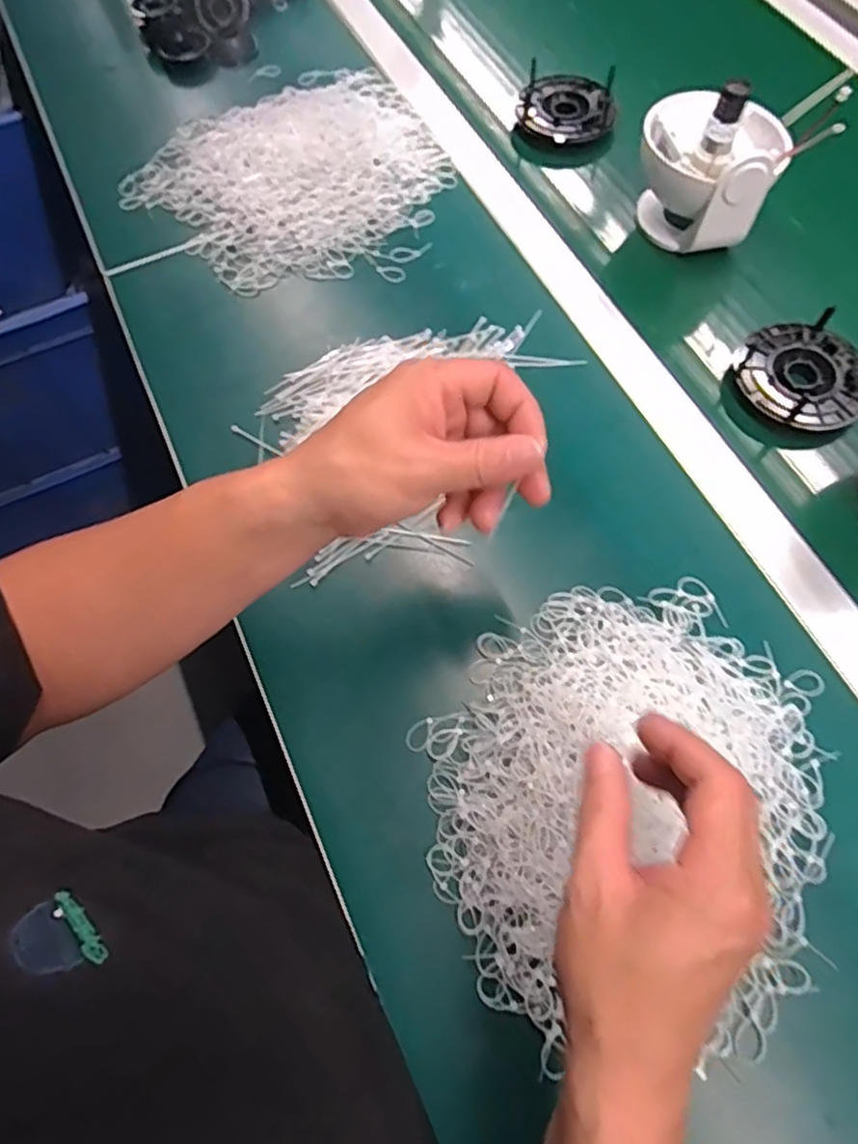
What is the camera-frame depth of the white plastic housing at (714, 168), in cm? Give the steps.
Edge pixels: (728, 82), (727, 249)
Real size across the view ≈ 14.1 cm
Size in the image = √((728 − 727)² + (249 − 82)²) = 167 px
Focal length ≈ 660 px
Distance from the camera = focal length × real size / size in the image = 660 × 14.1 / 167 = 55.7 cm
